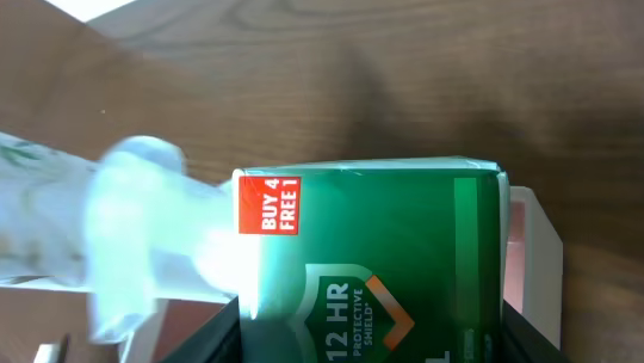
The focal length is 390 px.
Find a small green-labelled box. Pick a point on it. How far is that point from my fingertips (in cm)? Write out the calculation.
Where the fingertips would meet: at (367, 324), depth ≈ 9.5 cm
Small green-labelled box: at (373, 326), depth ≈ 7.1 cm
Forward = object depth - fingertip depth = 7.1 - 9.5 = -2.4 cm
Right of the fingertips ≈ 0.1 cm
Down from the fingertips ≈ -0.8 cm
Straight-line distance = √(forward² + right² + down²) = √((-2.4)² + 0.1² + (-0.8)²) = 2.5 cm
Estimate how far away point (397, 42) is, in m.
0.293
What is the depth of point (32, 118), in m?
0.720
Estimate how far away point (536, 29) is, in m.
0.237
